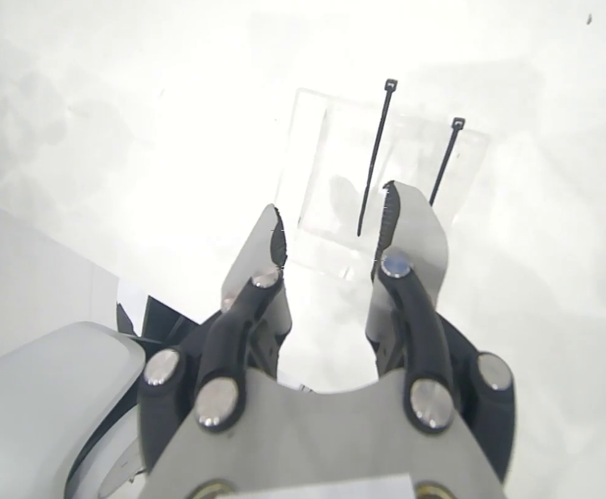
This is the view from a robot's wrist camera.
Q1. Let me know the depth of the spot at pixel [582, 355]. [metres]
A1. 0.154m

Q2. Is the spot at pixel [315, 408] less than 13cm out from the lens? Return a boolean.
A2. true

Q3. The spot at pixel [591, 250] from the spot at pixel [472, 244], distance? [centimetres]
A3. 5.7cm

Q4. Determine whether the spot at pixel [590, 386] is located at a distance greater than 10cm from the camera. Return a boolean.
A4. true

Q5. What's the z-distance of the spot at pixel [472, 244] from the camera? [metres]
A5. 0.157m

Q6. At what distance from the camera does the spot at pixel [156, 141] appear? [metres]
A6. 0.222m

